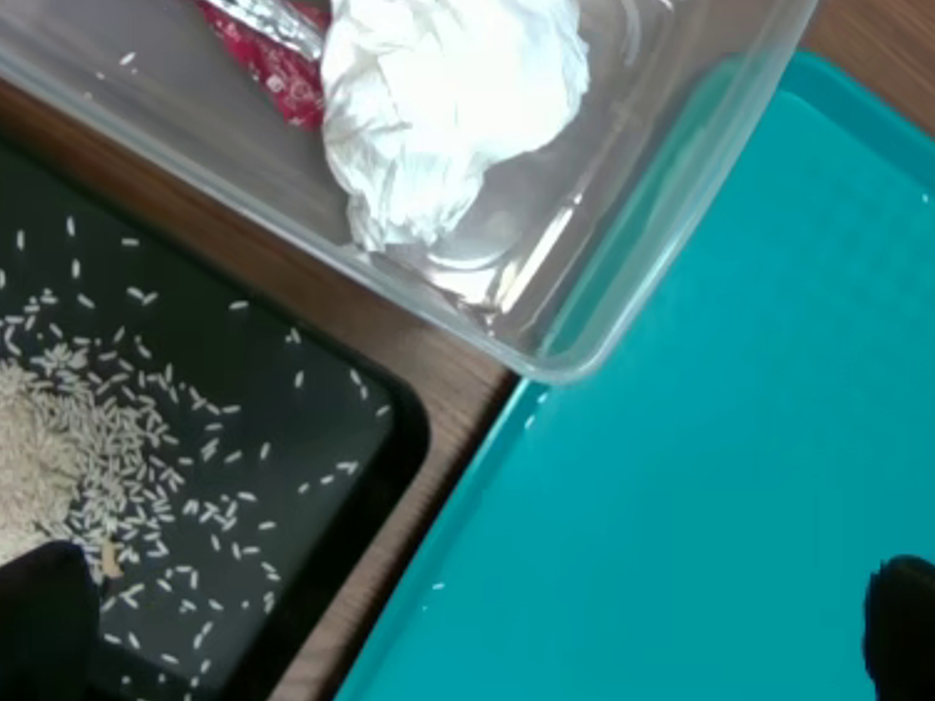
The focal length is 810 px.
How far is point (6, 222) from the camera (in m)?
0.31
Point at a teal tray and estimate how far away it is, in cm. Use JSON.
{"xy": [884, 391], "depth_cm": 39.0}
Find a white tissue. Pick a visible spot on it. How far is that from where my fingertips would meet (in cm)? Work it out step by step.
Where the fingertips would meet: pixel (478, 590), depth ≈ 9.5 cm
White tissue: pixel (458, 50), depth ≈ 29.4 cm
Forward = object depth − fingertip depth = 29.4 − 9.5 = 19.9 cm
Right of the fingertips ≈ -0.9 cm
Down from the fingertips ≈ -12.6 cm
Straight-line distance = √(forward² + right² + down²) = √(19.9² + (-0.9)² + (-12.6)²) = 23.6 cm
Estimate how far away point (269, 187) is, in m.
0.33
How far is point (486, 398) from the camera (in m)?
0.35
